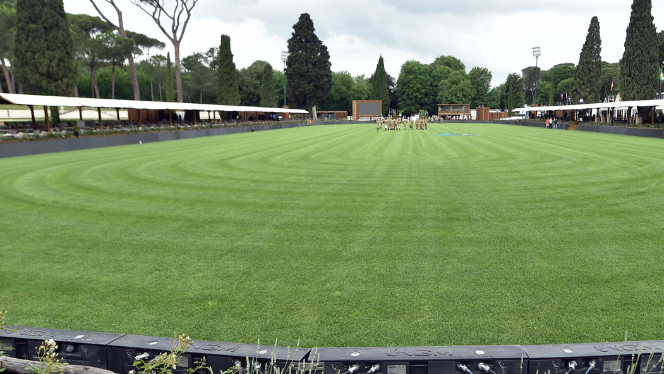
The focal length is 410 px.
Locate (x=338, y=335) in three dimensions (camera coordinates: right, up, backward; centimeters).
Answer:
(9, -122, -357)

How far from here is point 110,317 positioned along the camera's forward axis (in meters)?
4.20

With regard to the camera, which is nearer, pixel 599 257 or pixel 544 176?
pixel 599 257

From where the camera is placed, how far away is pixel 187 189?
9935 mm

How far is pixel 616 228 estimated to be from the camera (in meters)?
5.68

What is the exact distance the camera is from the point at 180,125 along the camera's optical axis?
3661 centimetres

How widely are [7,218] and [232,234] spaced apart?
425 centimetres

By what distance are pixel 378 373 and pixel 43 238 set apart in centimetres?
615

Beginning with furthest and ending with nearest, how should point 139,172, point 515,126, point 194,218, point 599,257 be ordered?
point 515,126, point 139,172, point 194,218, point 599,257

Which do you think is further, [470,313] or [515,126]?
[515,126]

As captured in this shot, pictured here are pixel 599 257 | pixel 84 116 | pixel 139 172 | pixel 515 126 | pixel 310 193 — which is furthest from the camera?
pixel 84 116

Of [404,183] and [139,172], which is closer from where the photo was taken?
[404,183]

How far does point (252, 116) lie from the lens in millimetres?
65282

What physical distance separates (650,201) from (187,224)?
8.29m

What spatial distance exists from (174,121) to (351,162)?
32471mm

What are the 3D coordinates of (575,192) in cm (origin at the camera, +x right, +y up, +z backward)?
(510, -12, -790)

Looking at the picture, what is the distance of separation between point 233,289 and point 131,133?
2517 centimetres

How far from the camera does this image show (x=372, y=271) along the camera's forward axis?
16.0 feet

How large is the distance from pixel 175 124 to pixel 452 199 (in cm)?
3385

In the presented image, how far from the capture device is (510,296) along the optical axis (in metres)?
3.98

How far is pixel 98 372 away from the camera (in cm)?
260

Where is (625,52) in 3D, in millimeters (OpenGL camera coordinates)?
(27434, 12493, -33654)

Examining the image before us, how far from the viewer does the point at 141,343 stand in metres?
2.82
